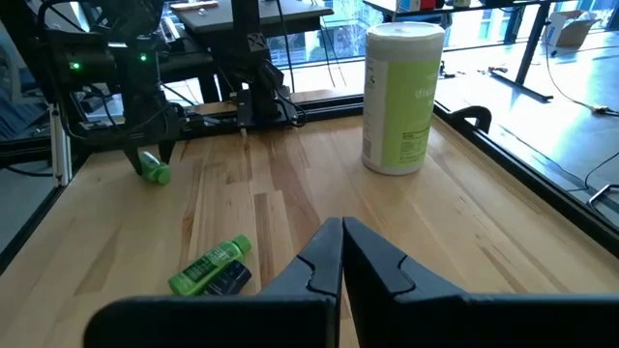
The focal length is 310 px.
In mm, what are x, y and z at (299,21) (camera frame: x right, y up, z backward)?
(-55, 500, -1027)

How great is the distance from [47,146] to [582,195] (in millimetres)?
2242

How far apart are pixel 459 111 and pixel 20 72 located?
2.728 metres

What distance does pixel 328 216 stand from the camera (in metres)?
0.437

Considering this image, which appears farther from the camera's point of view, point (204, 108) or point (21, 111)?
point (21, 111)

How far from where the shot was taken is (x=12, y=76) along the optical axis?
205.0cm

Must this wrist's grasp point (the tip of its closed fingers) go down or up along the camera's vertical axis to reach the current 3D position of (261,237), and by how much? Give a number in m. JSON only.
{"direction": "down", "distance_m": 0.066}

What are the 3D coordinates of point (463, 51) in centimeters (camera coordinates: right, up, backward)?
(171.9, 141.4, -361.0)

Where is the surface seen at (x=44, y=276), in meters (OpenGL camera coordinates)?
(-0.327, -0.125, -0.372)

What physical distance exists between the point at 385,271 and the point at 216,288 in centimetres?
29.9

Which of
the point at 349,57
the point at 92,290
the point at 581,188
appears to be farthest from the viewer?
the point at 349,57

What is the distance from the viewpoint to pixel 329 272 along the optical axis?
6.6cm

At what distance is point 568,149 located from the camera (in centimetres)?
203.8

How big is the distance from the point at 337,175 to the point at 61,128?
495 mm

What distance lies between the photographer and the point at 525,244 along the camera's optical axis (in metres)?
0.379

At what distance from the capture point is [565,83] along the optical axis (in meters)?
2.927

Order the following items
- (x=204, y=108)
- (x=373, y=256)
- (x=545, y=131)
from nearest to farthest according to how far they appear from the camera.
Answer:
(x=373, y=256) → (x=204, y=108) → (x=545, y=131)

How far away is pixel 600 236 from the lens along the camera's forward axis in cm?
37.2

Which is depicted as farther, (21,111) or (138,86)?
(21,111)

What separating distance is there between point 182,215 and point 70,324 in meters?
0.175

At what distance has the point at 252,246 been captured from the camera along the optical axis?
399 millimetres

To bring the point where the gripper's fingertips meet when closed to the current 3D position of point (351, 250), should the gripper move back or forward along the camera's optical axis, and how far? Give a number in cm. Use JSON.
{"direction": "back", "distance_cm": 2.4}

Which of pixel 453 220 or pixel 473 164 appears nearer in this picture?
pixel 453 220

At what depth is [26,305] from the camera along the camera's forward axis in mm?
341

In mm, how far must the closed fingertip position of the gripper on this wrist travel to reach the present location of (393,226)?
323

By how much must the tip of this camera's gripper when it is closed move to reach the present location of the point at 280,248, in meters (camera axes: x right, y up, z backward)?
(-0.056, -0.077, -0.283)

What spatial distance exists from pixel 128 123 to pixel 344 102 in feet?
1.458
